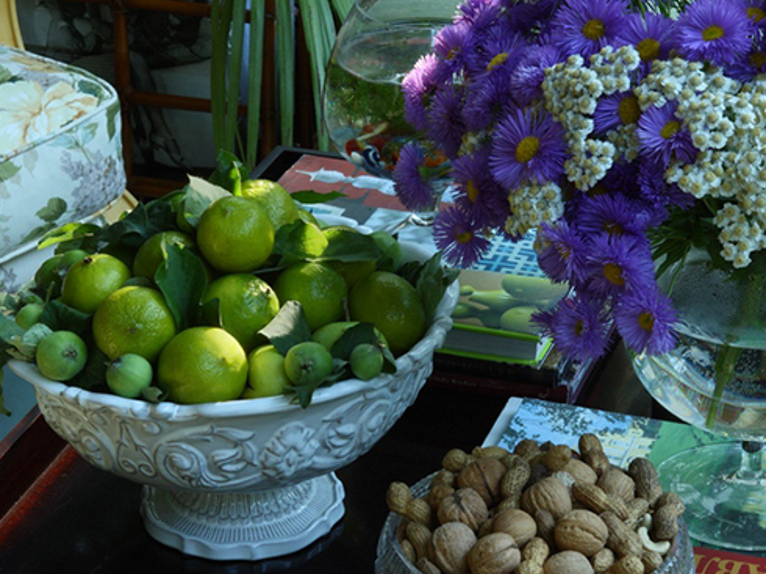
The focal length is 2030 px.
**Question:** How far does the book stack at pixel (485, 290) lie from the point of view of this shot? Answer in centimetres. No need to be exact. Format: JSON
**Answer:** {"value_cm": 152}

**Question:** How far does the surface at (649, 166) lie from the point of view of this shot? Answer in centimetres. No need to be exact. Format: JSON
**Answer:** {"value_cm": 110}

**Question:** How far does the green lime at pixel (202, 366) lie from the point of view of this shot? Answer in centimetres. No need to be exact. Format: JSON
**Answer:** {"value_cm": 118}

